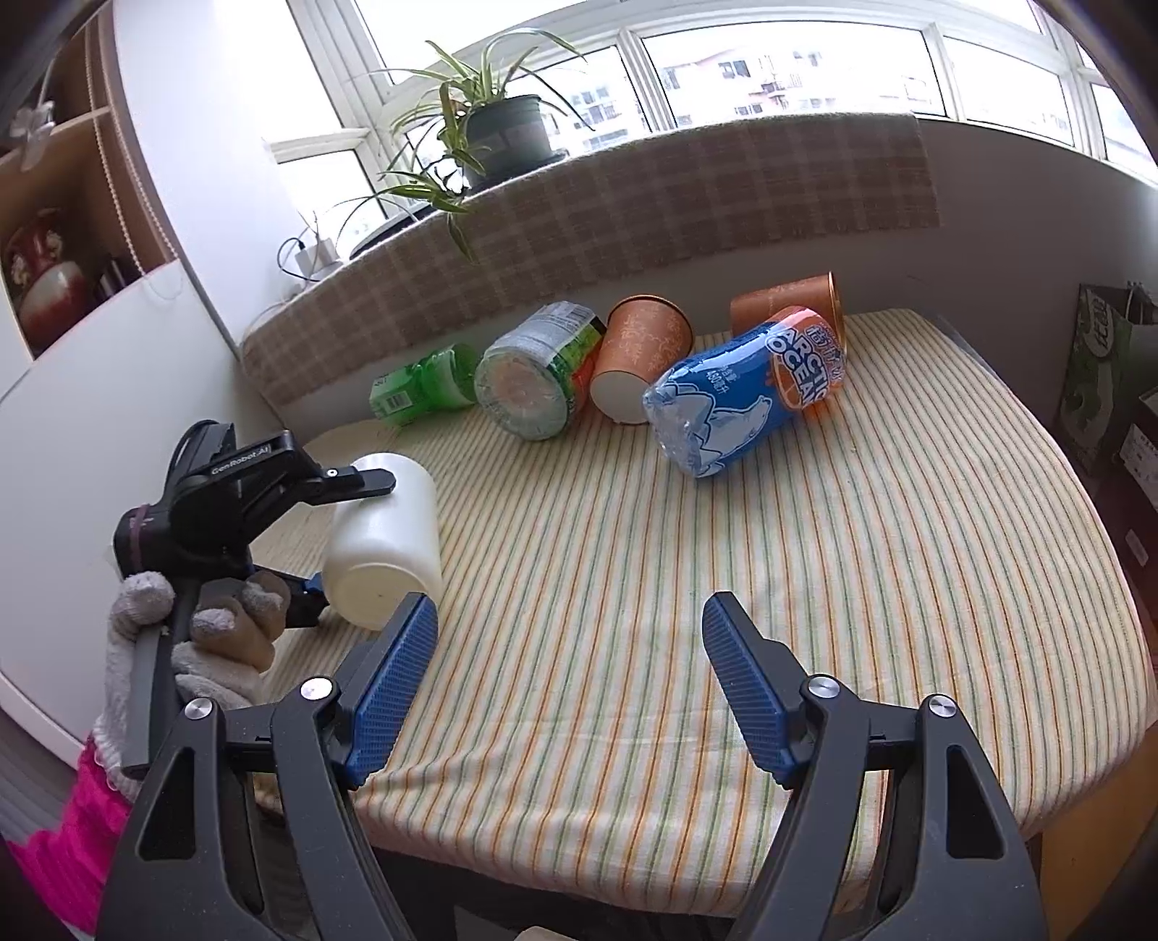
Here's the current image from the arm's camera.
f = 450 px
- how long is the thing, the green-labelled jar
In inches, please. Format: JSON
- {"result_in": 4.7}
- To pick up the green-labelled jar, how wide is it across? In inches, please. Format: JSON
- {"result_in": 3.0}
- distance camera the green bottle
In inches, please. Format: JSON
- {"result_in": 16.7}
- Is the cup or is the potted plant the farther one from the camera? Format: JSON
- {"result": "potted plant"}
